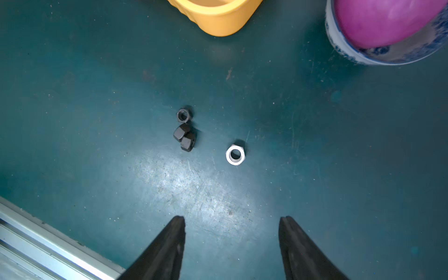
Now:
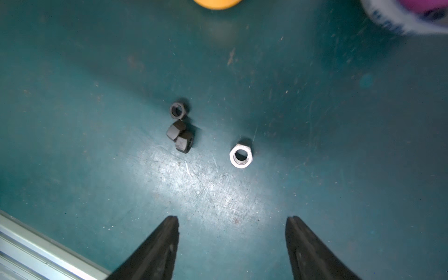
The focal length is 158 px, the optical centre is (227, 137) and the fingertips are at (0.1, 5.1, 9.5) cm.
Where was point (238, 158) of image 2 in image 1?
[233, 157]
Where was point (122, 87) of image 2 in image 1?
[136, 95]
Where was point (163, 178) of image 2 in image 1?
[167, 174]
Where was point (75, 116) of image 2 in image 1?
[92, 117]
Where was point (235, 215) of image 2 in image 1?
[229, 207]
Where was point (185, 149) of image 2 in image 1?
[188, 148]
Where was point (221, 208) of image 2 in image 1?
[217, 200]
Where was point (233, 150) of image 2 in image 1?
[229, 149]
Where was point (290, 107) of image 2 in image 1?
[276, 115]
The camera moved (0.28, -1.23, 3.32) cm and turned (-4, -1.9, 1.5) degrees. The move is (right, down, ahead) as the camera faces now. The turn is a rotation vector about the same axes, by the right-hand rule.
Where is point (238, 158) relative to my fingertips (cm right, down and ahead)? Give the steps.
Match in image 1: (233, 157)
Lens distortion: small
With the camera's turn undone = (233, 157) rotated by (4, 1.9, -1.5) degrees = (239, 146)
Parallax in y = 146 - 158 = -12 px
Pixels from centre = 146 - 137 = 9 px
Depth = (focal length · move down - pixels from centre · move ahead) / parallax = (158 · (-1.23) - 9 · 3.32) / (-12) = (-194.34 - 29.88) / (-12) = -224.22 / (-12) = 18.7 cm
Right of the camera = (x - centre x) · depth / focal length = (238 - 227) · 18.7 / 158 = 1.3 cm
Down from the camera = (y - centre y) · depth / focal length = (158 - 137) · 18.7 / 158 = 2.5 cm
From the fingertips = (right, down, depth) - fingertips = (1.3, 2.5, 18.7) - (0.1, 5.1, 9.5) = (1.2, -2.6, 9.2) cm
Between the fingers? no
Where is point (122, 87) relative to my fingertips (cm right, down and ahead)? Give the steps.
Match in image 1: (136, 95)
Lens distortion: small
With the camera's turn undone = (136, 95) rotated by (4, 1.9, -1.5) degrees = (140, 86)
Parallax in x = 140 - 122 = 18 px
Pixels from centre = 140 - 227 = -87 px
Depth = (focal length · move right - pixels from centre · move ahead) / parallax = (158 · 0.28 - (-87) · 3.32) / 18 = (44.24 - (-288.84)) / 18 = 333.08 / 18 = 18.5 cm
Right of the camera ≈ -12.3 cm
Down from the camera ≈ -5.5 cm
From the fingertips = (right, down, depth) - fingertips = (-12.3, -5.5, 18.5) - (0.1, 5.1, 9.5) = (-12.4, -10.6, 9.0) cm
Between the fingers? no
